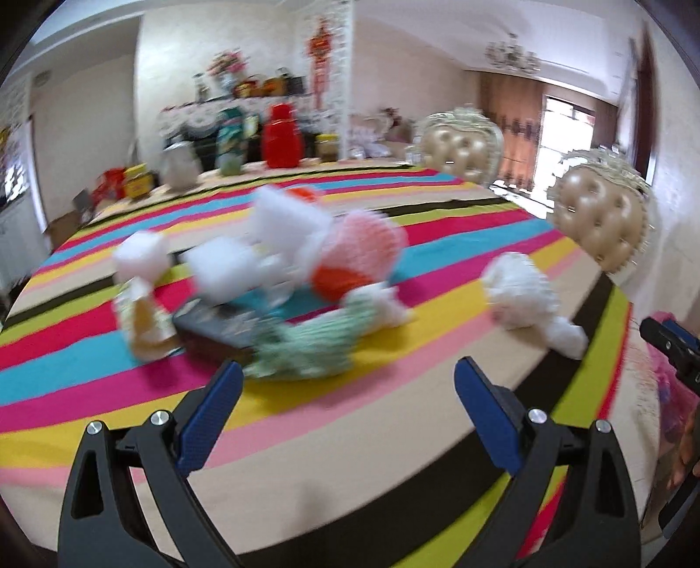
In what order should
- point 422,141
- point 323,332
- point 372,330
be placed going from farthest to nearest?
1. point 422,141
2. point 372,330
3. point 323,332

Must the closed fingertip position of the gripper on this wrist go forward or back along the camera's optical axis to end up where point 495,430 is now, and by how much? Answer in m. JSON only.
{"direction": "back", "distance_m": 0.058}

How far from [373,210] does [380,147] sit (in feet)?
9.810

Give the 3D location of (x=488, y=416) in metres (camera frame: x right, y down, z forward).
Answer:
(0.050, 0.046, 0.079)

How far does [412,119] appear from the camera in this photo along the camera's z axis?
3.670 metres

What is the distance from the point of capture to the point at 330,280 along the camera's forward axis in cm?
26.1

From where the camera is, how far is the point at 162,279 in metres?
0.290

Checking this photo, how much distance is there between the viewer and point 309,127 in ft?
8.099

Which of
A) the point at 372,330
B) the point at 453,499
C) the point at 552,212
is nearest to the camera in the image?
the point at 453,499

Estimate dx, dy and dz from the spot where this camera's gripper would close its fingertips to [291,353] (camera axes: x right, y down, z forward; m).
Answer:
(-0.038, 0.008, 0.041)

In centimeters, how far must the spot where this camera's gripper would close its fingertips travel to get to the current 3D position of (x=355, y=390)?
6.9

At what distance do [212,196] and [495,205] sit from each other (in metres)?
0.744

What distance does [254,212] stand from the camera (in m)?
0.240

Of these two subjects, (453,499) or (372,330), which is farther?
(372,330)

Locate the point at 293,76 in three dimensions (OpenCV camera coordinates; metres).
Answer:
(-0.595, -2.266, 2.183)

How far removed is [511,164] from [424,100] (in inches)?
84.55

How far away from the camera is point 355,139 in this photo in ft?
9.858

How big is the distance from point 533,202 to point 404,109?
2.894 metres

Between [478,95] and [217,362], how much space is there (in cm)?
627.2

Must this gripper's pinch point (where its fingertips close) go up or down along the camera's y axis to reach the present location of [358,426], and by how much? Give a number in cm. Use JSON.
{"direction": "down", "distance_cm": 5.7}

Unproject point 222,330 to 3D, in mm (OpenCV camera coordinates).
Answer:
(-90, 31, 175)

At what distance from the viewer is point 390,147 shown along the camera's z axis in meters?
3.152

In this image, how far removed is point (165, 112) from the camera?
5.061 ft

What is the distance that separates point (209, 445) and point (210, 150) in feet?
8.500

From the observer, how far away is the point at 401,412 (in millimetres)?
172

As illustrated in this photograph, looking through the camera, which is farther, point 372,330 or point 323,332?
point 372,330
